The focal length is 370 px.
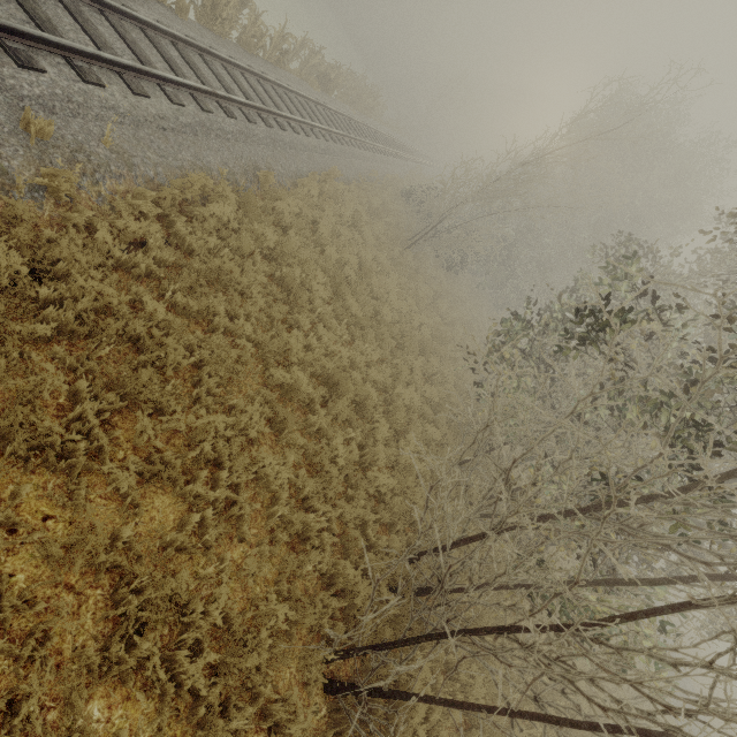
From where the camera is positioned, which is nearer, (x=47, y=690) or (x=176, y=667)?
(x=47, y=690)

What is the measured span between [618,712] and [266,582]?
4.05 m

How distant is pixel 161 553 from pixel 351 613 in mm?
3052

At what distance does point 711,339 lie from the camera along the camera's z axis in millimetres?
11773

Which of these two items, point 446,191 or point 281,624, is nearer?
point 281,624

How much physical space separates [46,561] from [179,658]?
5.25ft

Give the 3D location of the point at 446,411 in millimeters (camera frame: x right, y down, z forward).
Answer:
(2558, 1421, 12125)

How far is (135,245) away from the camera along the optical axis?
240 inches

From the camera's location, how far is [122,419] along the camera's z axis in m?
4.66

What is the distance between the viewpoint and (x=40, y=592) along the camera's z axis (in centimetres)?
339

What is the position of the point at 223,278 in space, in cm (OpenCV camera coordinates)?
(-267, -167, 682)

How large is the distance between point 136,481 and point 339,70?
24.5 meters

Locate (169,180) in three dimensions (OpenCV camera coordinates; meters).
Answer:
(-3.72, -3.52, 6.90)

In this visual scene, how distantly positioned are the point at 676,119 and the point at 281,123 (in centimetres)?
2821

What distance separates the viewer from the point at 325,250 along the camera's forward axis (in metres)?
11.5

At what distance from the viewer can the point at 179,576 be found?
13.2ft

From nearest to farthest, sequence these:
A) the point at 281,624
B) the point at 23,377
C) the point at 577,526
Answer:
the point at 23,377 → the point at 281,624 → the point at 577,526

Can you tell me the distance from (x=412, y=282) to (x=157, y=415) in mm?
13088

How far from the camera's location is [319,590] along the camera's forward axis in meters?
5.70

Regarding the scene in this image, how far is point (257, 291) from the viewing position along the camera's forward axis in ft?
24.1

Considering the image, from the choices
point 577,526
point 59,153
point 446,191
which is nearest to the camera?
point 59,153

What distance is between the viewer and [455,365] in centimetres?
1552

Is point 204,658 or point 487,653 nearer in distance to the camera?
point 487,653
